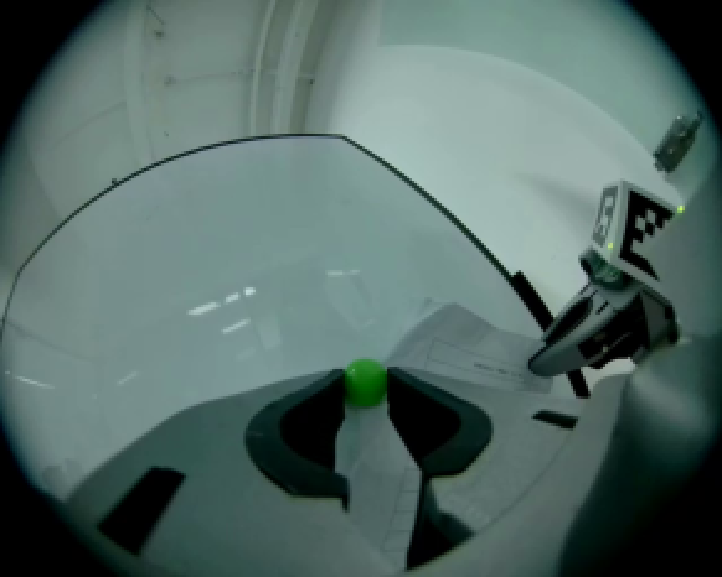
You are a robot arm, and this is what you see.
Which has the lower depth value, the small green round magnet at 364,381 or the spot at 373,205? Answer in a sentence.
The small green round magnet at 364,381 is closer.
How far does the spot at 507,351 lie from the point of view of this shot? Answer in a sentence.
It's 14.8 centimetres away.
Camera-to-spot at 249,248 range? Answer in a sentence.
I'd estimate 13.6 centimetres.
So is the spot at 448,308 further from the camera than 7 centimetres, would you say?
Yes.
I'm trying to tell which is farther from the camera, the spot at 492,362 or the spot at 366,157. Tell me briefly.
the spot at 366,157
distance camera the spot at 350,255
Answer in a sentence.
It's 16.2 centimetres away.
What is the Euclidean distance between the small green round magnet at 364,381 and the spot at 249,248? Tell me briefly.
Roughly 14.6 centimetres.
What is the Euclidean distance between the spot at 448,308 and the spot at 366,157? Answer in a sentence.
That's roughly 38.4 centimetres.
